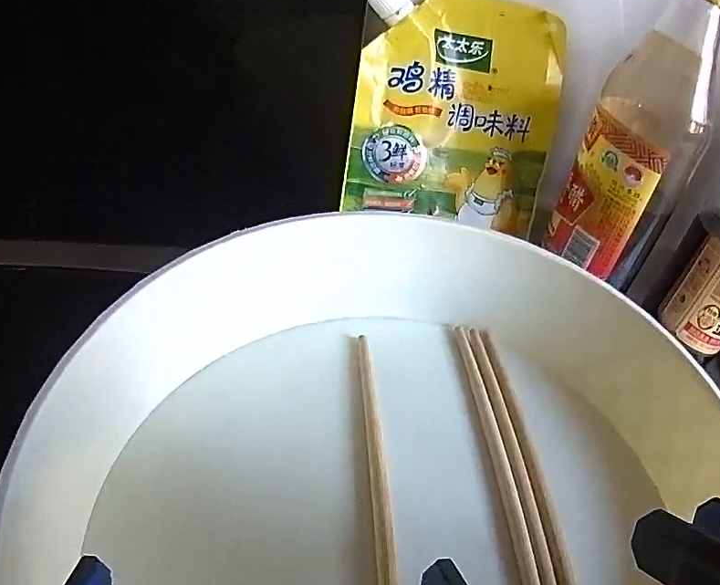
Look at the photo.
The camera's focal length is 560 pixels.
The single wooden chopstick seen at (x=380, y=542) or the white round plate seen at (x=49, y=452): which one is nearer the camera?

the white round plate

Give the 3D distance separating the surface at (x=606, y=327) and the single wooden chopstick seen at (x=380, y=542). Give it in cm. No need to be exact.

15 cm

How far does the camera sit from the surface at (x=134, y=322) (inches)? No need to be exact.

7 in

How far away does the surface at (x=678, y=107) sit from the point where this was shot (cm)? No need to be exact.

25 cm

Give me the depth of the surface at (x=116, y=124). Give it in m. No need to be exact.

0.26 m

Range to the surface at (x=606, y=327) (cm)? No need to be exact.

25 cm

